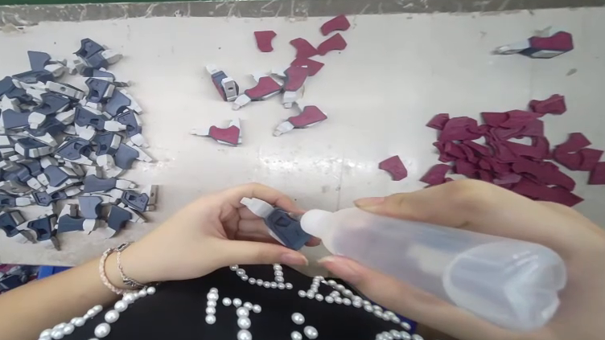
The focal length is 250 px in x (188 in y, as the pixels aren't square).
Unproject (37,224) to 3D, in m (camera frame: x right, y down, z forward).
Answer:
(-0.297, 0.087, 0.206)

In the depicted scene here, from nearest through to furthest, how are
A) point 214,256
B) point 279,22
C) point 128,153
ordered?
1. point 214,256
2. point 128,153
3. point 279,22

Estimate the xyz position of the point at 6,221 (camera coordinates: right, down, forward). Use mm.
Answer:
(-335, 83, 194)

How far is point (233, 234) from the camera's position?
0.21 metres

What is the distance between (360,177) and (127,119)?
0.28m

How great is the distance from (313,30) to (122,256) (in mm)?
376

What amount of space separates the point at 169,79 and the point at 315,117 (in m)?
0.18

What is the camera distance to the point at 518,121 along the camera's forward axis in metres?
0.39

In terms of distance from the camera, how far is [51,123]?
19.9 cm

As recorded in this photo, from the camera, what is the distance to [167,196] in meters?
0.27

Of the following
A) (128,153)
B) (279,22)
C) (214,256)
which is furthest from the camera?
(279,22)

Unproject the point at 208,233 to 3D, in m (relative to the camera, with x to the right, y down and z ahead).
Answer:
(-0.063, 0.060, 0.169)

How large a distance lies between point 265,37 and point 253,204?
26.9cm

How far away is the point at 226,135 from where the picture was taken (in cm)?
27.5

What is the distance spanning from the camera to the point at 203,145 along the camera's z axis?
28.2 cm

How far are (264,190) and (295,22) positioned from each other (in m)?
0.28

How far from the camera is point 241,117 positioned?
0.30m

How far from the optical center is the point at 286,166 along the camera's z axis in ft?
1.02

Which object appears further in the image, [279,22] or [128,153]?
[279,22]

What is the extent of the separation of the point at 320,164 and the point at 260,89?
5.28 inches

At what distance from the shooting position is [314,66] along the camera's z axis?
323 millimetres

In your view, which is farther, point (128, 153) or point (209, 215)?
point (128, 153)
